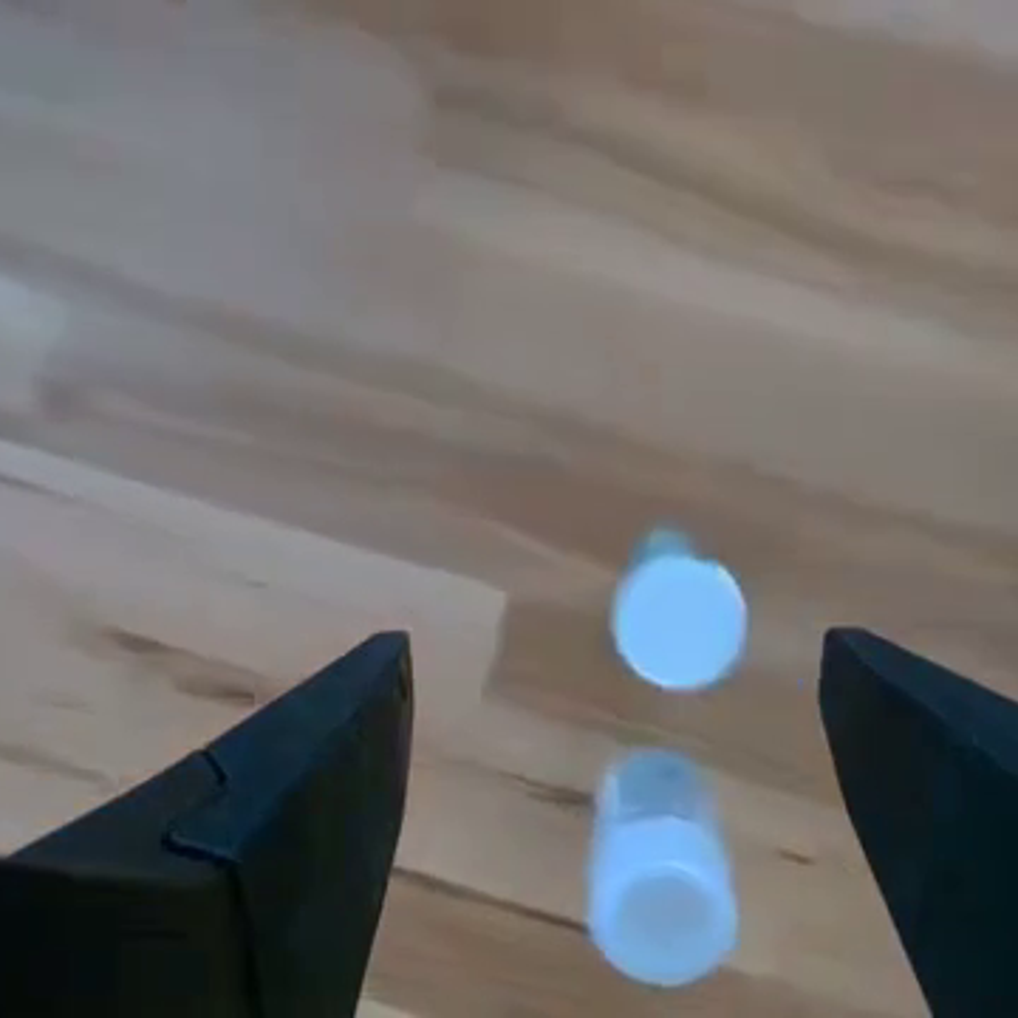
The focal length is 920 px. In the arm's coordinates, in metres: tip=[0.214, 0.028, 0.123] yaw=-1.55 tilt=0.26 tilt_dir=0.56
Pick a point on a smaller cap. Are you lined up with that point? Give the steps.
Smaller cap: pixel (680, 603)
Going straight down, the gripper lands at: (653, 508)
Error right in the image ~ 0.007 m
Error up in the image ~ -0.011 m
Image right, in the arm's axes = (cos(yaw), sin(yaw)) = (cos(-1.55), sin(-1.55)) = (0.021, -1.000)
Image up, in the arm's axes = (-sin(yaw), cos(yaw)) = (1.000, 0.021)
Move = error right * image right + error up * image up = 0.007 * (0.021, -1.000) + (-0.011) * (1.000, 0.021) = (-0.011, -0.007) m
Target = tip + move = (0.214, 0.028) + (-0.011, -0.007) = (0.203, 0.021) m
Length of the move = sqrt((-0.011)**2 + (-0.007)**2) = 0.013 m
Lined up (within 0.02 m)? 0.013 < 0.02, so yes
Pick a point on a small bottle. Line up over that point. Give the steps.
Small bottle: pixel (660, 872)
Going straight down, the gripper lands at: (653, 508)
Error right in the image ~ 0.004 m
Error up in the image ~ -0.070 m
Image right, in the arm's axes = (cos(yaw), sin(yaw)) = (cos(-1.55), sin(-1.55)) = (0.021, -1.000)
Image up, in the arm's axes = (-sin(yaw), cos(yaw)) = (1.000, 0.021)
Move = error right * image right + error up * image up = 0.004 * (0.021, -1.000) + (-0.070) * (1.000, 0.021) = (-0.070, -0.005) m
Target = tip + move = (0.214, 0.028) + (-0.070, -0.005) = (0.144, 0.023) m
Length of the move = sqrt((-0.070)**2 + (-0.005)**2) = 0.070 m
Already lined up (within 0.02 m)? 0.070 >= 0.02, so no
